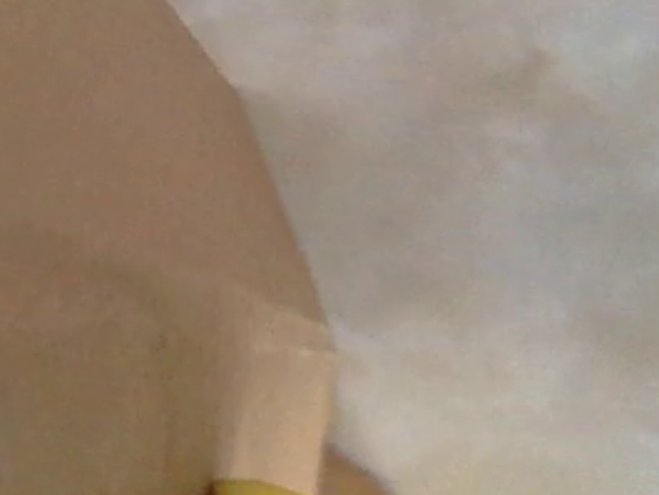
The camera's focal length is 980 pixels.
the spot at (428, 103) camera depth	17.9 cm
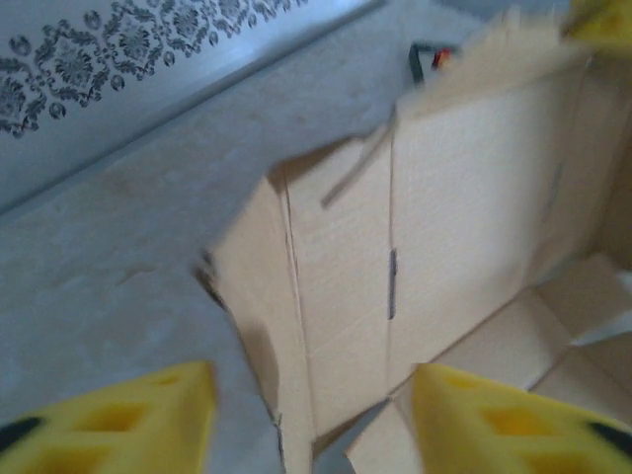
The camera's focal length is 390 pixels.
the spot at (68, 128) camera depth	34.7 cm
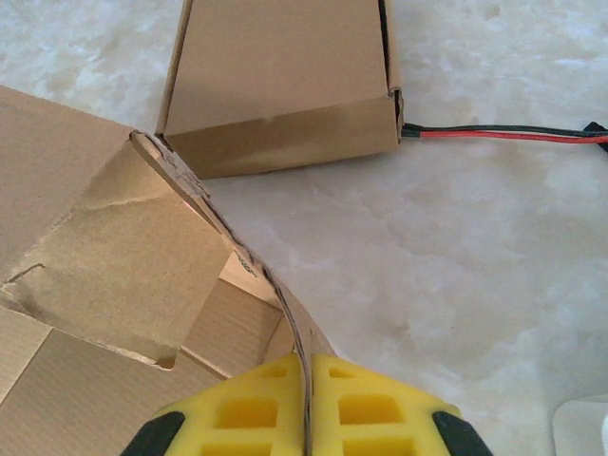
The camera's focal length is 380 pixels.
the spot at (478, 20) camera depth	29.0 cm
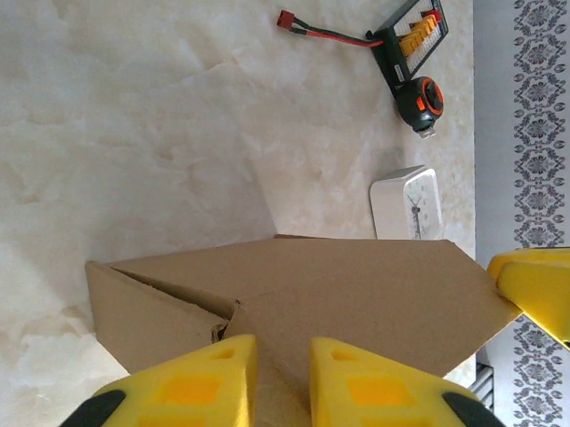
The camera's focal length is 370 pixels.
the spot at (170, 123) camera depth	25.7 cm
